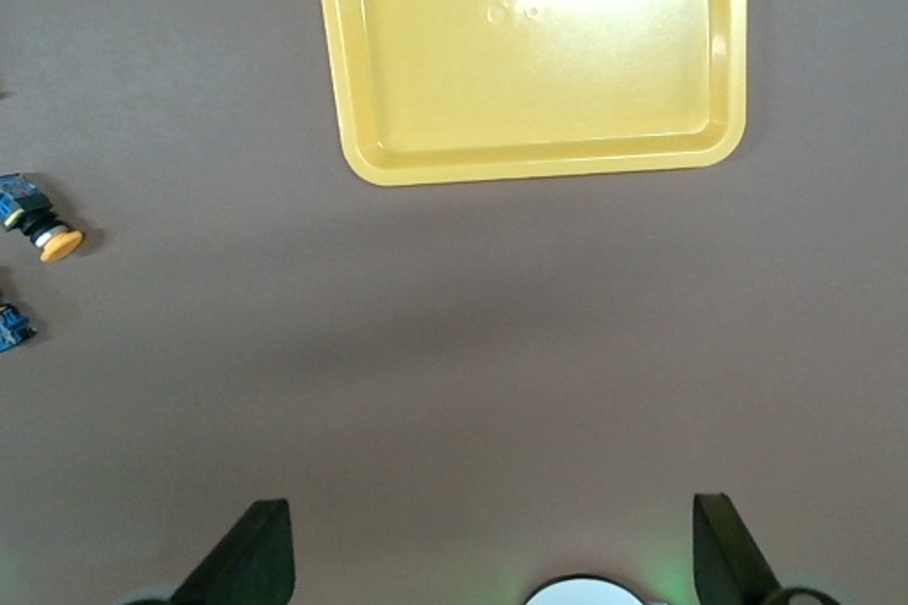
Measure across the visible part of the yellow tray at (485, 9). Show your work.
Physical size ≈ 33.0 cm
Edge pixels: (323, 9), (744, 9)
Size in pixels = 744 − 323 = 421 px
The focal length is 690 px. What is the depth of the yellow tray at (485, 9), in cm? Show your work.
Depth = focal length × physical size / size in pixels = 690 × 33.0 / 421 = 54.1 cm
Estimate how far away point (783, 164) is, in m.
0.576
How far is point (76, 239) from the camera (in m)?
0.613
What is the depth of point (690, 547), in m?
0.684
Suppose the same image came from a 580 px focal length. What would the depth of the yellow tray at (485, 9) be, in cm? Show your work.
Depth = focal length × physical size / size in pixels = 580 × 33.0 / 421 = 45.5 cm
